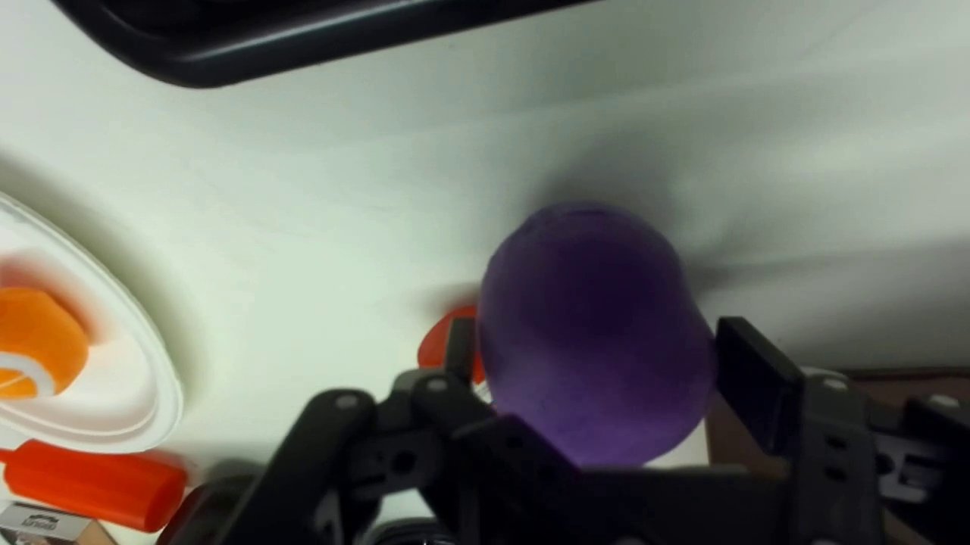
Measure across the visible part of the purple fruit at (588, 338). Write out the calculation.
Real span ≈ 6.1 cm
Edge pixels: (487, 383), (691, 293)
Apparent span = √((691 - 487)² + (383 - 293)²) = 223 px
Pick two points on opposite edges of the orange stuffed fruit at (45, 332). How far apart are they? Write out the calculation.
Real span ≈ 4.7 cm
Edge pixels: (45, 291), (45, 396)
Apparent span = 396 - 291 = 105 px
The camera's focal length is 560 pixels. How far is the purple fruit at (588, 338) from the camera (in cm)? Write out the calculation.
Depth = focal length · real span / apparent span = 560 · 6.1 / 223 = 15.3 cm
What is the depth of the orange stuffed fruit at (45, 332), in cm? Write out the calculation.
Depth = focal length · real span / apparent span = 560 · 4.7 / 105 = 25.1 cm
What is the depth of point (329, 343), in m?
0.245
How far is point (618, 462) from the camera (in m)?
0.143
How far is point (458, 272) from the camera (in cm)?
20.7
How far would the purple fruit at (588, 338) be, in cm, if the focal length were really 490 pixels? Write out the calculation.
Depth = focal length · real span / apparent span = 490 · 6.1 / 223 = 13.4 cm
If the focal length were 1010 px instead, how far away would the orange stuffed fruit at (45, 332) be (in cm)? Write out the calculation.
Depth = focal length · real span / apparent span = 1010 · 4.7 / 105 = 45.2 cm
